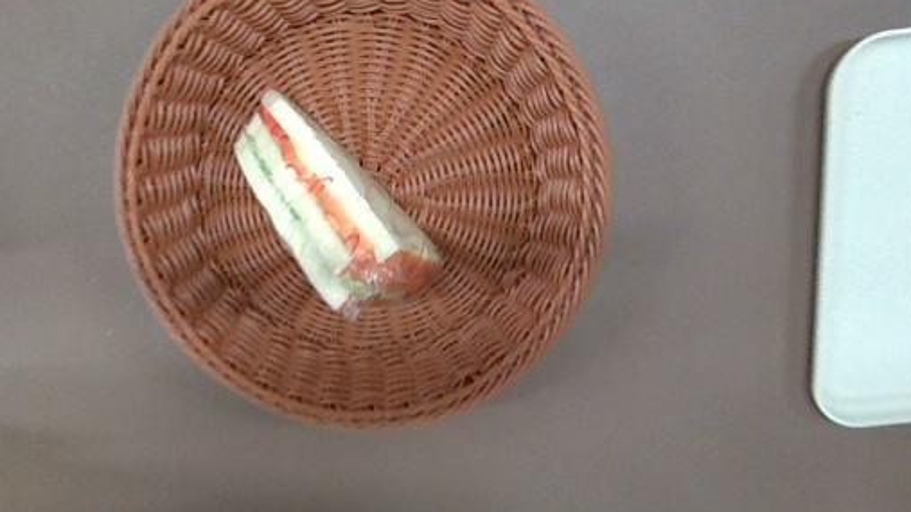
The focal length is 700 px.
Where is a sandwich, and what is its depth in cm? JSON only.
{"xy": [336, 211], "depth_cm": 36.3}
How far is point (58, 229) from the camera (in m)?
0.477
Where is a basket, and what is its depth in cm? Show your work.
Pixel: (529, 87)
Opposite edges: (125, 247), (597, 113)
Apparent size = √((597 − 125)² + (247 − 113)²) = 491 px
True size ≈ 29.0 cm
Distance = focal length × true size / apparent size = 700 × 29.0 / 491 = 41.3 cm
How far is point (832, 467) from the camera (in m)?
0.513
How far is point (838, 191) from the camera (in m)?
0.455
